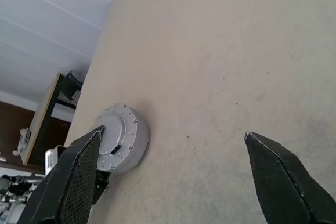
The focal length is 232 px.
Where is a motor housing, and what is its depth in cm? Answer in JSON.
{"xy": [130, 141], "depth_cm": 27.8}
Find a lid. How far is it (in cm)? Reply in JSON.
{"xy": [114, 130], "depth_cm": 29.6}
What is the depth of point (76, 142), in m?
0.092
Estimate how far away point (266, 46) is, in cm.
20.4
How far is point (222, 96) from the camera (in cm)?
22.5
